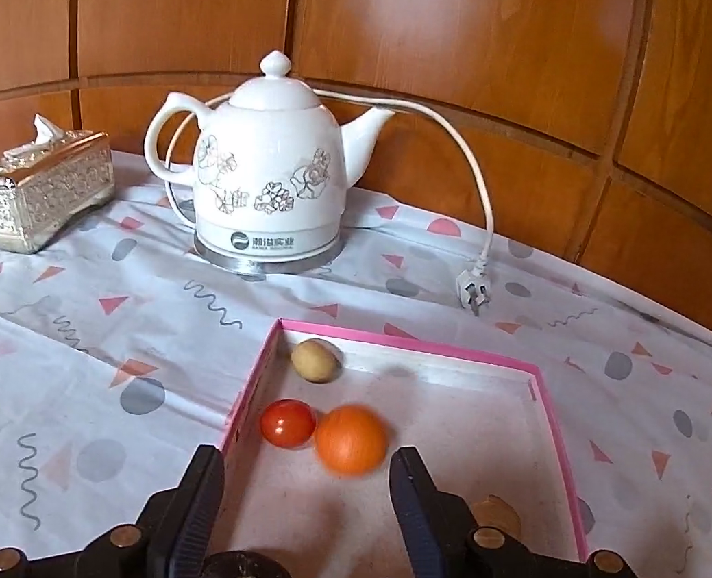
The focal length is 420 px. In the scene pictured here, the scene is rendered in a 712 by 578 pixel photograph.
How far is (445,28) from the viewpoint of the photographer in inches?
15.19

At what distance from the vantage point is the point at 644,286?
45.5 cm

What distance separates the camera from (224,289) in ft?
1.089

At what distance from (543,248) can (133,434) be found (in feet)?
1.537

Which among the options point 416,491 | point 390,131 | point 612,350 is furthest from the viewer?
point 390,131

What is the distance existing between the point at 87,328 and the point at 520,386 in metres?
0.325

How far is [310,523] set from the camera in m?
0.181

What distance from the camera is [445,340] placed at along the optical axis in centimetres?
31.8

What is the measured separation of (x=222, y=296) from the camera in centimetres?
32.0

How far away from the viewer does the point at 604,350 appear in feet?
1.115

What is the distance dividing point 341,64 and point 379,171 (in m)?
0.136

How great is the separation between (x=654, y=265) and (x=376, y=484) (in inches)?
18.08

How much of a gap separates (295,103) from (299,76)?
0.509 ft

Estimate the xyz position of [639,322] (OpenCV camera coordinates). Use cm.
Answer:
(34.9, 2.7, 42.9)

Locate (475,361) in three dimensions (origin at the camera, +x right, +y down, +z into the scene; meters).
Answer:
(0.081, 0.047, 0.273)

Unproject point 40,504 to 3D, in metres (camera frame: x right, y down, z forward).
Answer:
(-0.164, 0.109, 0.152)

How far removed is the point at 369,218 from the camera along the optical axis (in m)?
0.469

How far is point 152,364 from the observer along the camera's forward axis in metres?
0.256

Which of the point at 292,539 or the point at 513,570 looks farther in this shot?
the point at 292,539

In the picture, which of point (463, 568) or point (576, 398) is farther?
point (576, 398)

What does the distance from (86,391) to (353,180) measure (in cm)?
29.4

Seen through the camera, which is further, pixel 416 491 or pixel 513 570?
pixel 416 491

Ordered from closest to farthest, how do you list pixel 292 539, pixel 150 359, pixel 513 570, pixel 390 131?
1. pixel 513 570
2. pixel 292 539
3. pixel 150 359
4. pixel 390 131
